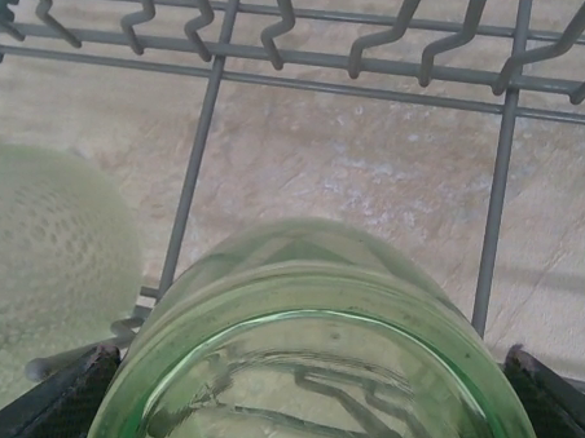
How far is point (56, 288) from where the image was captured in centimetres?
12.8

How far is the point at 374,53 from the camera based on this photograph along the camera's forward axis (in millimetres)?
225

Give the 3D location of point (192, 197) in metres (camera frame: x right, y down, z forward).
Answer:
(-0.045, -0.010, 0.228)

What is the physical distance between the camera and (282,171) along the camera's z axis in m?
0.22

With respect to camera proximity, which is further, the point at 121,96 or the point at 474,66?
the point at 121,96

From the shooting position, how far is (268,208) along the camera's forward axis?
221 mm

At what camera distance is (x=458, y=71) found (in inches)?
8.36

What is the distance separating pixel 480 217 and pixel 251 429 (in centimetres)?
14.7

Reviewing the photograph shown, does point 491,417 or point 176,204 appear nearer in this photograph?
point 491,417

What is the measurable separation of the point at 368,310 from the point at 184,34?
7.85 inches

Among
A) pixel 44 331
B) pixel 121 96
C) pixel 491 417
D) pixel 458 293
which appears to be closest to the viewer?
pixel 491 417

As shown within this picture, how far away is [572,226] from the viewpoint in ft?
0.65

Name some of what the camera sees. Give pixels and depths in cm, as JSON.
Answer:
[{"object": "rack", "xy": [500, 80], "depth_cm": 20.4}, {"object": "translucent green cup", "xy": [317, 389], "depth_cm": 9.0}]

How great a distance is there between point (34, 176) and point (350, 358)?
0.10 meters

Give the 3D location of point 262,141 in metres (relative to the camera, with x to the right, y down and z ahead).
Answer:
(-0.014, -0.035, 0.228)

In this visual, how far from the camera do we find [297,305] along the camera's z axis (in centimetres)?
8.4

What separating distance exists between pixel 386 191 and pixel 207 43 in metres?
0.11

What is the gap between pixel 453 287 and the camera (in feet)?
0.66
